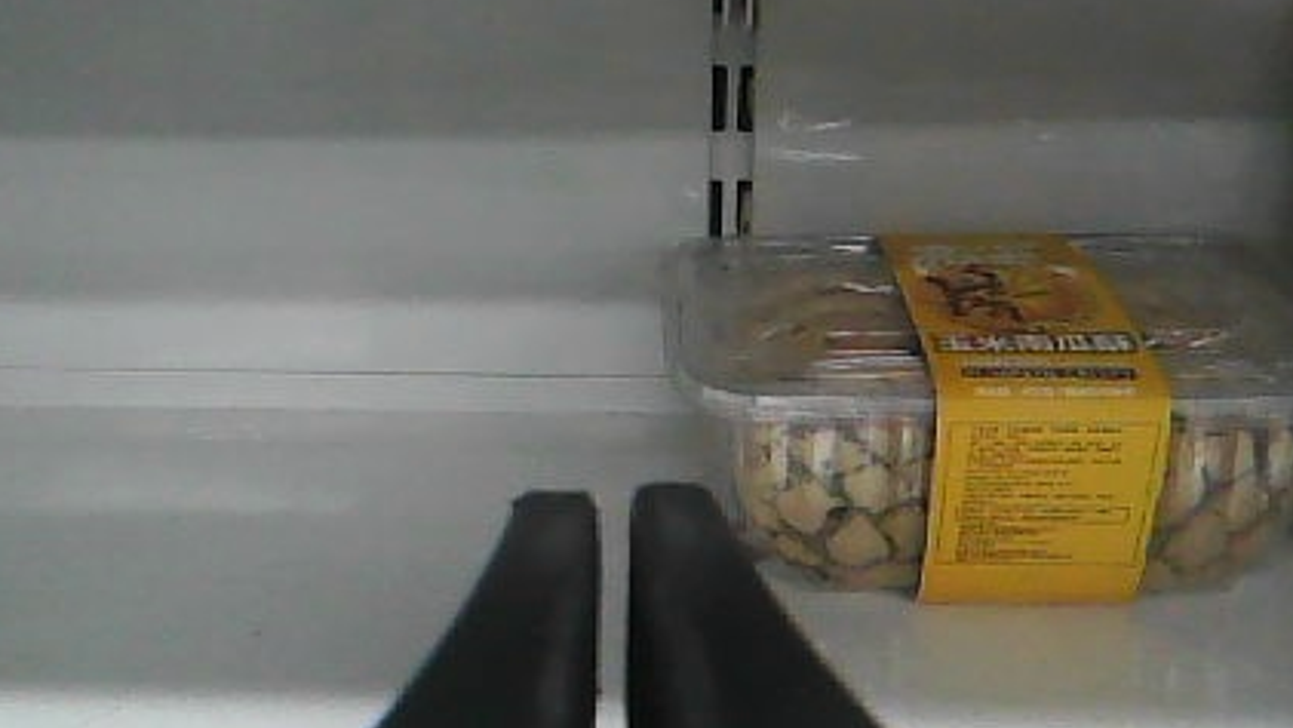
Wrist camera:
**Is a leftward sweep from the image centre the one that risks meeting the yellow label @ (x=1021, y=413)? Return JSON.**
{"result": "no"}

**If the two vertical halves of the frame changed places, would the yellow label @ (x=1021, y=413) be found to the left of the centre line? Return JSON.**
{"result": "yes"}

